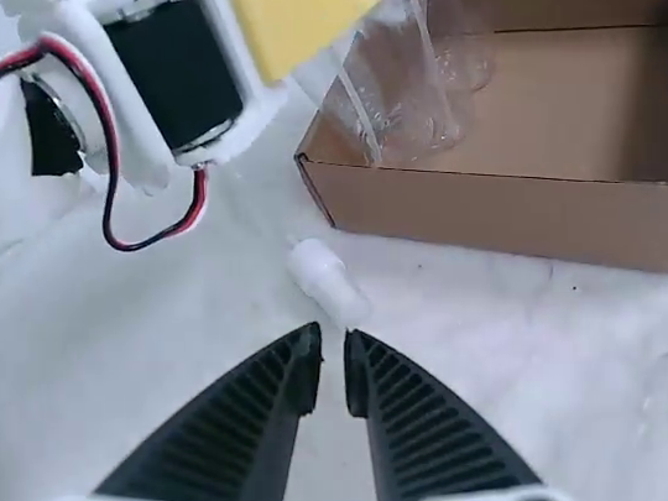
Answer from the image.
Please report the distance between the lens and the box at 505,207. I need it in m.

about 0.210 m

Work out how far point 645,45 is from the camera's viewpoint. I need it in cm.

about 27.5 cm

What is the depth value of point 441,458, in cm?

about 9.0 cm

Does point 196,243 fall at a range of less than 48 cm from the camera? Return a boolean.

true

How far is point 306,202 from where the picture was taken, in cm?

about 29.1 cm

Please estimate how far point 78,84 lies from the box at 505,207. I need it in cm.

about 14.8 cm

